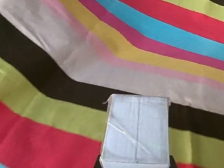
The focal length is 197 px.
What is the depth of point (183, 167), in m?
0.18
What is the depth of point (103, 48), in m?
0.31
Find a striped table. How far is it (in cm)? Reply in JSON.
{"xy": [201, 42], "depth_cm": 38.7}
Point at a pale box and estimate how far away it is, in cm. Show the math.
Position in the image: (136, 140)
Edges: (103, 139), (168, 143)
Span in pixels = sqrt((168 - 103)^2 + (143 - 139)^2) = 65 px
Physical span: about 3.2 cm
Distance = focal length * physical span / span in pixels = 197 * 3.2 / 65 = 9.7 cm
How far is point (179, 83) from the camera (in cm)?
27.9
